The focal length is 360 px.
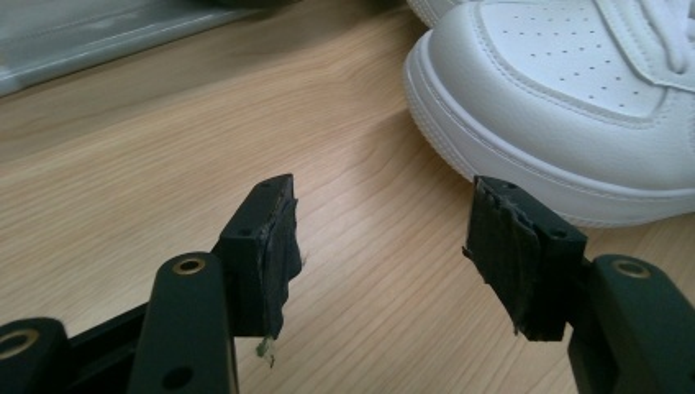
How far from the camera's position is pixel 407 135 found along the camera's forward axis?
212mm

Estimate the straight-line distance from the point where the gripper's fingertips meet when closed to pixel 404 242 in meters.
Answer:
0.072

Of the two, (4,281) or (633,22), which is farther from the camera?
(633,22)

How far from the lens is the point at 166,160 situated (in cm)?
16.9

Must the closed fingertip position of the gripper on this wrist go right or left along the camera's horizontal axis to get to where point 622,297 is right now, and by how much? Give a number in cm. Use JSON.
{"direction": "right", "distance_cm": 3.6}

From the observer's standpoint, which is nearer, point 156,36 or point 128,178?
point 128,178

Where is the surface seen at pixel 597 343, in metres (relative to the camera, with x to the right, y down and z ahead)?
(0.046, 0.027, 0.065)

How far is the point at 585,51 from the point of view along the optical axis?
0.515 ft

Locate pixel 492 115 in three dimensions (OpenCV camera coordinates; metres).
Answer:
(0.064, -0.036, 0.157)

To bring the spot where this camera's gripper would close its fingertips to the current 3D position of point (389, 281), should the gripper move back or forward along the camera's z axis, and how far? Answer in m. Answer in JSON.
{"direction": "forward", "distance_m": 0.055}

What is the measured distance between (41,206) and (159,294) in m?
0.128

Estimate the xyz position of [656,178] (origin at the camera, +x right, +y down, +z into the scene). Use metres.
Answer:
(0.132, -0.008, 0.151)

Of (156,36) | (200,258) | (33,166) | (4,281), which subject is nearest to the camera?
(200,258)

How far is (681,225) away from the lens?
23.0 centimetres

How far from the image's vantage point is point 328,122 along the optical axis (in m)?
0.202

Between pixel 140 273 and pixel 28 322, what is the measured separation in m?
0.094

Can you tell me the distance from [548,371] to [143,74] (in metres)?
0.250

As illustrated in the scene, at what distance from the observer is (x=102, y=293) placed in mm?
137

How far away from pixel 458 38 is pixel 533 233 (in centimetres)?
11.7

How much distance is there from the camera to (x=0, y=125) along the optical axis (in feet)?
0.518

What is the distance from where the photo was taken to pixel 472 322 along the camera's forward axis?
167 mm

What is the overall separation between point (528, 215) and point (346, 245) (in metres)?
0.102

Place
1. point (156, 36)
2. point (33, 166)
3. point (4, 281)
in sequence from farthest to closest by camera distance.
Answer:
point (156, 36) > point (33, 166) > point (4, 281)

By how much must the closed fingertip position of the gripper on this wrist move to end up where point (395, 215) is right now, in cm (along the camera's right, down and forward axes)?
(1.5, 0.8, 7.3)

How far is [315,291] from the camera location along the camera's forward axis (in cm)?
15.6

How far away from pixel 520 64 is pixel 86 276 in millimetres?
197

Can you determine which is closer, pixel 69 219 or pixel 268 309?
pixel 268 309
